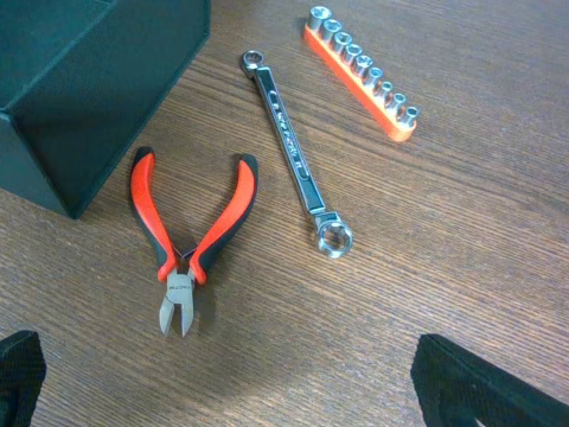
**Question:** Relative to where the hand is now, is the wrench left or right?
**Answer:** Right.

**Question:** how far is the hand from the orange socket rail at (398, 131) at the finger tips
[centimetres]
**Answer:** 20.8 centimetres.

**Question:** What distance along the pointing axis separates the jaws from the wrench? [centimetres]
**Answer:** 11.4 centimetres.

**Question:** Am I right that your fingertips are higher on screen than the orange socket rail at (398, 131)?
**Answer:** No.

